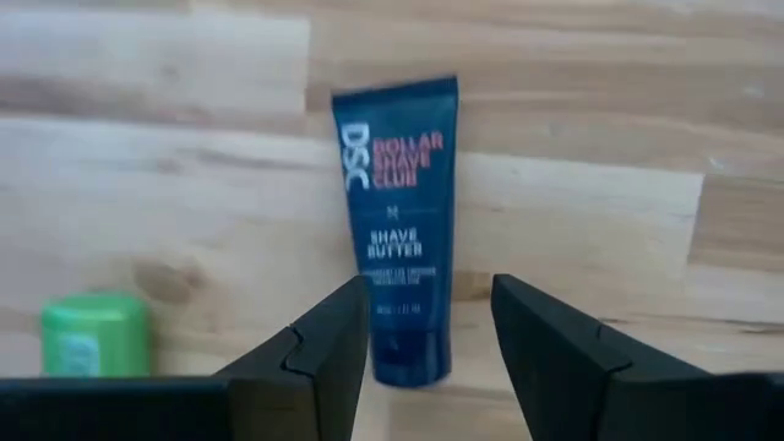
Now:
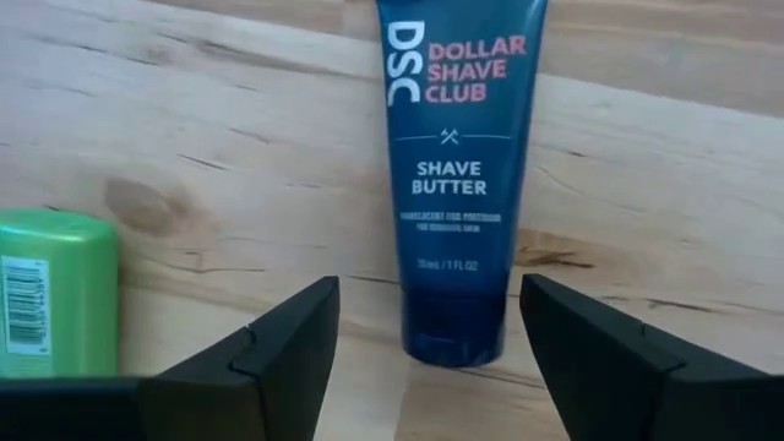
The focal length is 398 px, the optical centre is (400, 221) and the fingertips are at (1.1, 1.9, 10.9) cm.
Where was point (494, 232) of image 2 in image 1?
[430, 282]
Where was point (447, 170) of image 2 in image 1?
[392, 237]
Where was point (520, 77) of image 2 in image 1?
[441, 164]
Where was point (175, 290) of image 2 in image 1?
[197, 349]
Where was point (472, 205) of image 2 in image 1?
[413, 262]
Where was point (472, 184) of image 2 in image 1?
[411, 246]
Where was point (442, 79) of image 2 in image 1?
[384, 168]
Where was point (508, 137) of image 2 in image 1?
[436, 211]
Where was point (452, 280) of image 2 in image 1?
[404, 320]
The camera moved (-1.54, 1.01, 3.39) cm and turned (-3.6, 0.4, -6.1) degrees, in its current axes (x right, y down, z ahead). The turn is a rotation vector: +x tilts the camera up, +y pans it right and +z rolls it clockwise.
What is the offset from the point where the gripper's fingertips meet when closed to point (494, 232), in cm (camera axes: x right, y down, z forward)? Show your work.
Match in image 1: (430, 282)
Lens distortion: small
With the camera's turn undone = (430, 282) rotated by (3.6, -0.4, 6.1) degrees = (422, 259)
Parallax in x = 422 - 494 = -72 px
Pixels from centre = 422 - 400 = 22 px
Depth = (focal length * move right - pixels from centre * move ahead) / parallax = (398 * (-1.54) - 22 * 3.39) / (-72) = (-612.92 - 74.58) / (-72) = -687.5 / (-72) = 9.5 cm
Right of the camera = (x - centre x) * depth / focal length = (494 - 400) * 9.5 / 398 = 2.2 cm
Down from the camera = (y - centre y) * depth / focal length = (232 - 221) * 9.5 / 398 = 0.3 cm
From the fingertips = (right, down, depth) - fingertips = (2.2, 0.3, 9.5) - (1.1, 1.9, 10.9) = (1.1, -1.6, -1.4) cm
If I closed now, would that point be between the fingertips? no
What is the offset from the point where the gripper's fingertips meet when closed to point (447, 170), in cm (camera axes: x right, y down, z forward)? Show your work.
Match in image 1: (392, 237)
Lens distortion: small
With the camera's turn undone = (392, 237) rotated by (3.6, -0.4, 6.1) degrees = (389, 211)
Parallax in x = 389 - 447 = -58 px
Pixels from centre = 389 - 400 = -11 px
Depth = (focal length * move right - pixels from centre * move ahead) / parallax = (398 * (-1.54) - (-11) * 3.39) / (-58) = (-612.92 - (-37.29)) / (-58) = -575.63 / (-58) = 9.9 cm
Right of the camera = (x - centre x) * depth / focal length = (447 - 400) * 9.9 / 398 = 1.2 cm
Down from the camera = (y - centre y) * depth / focal length = (170 - 221) * 9.9 / 398 = -1.3 cm
From the fingertips = (right, down, depth) - fingertips = (1.2, -1.3, 9.9) - (1.1, 1.9, 10.9) = (0.1, -3.2, -1.0) cm
If I closed now, would that point be between the fingertips? no
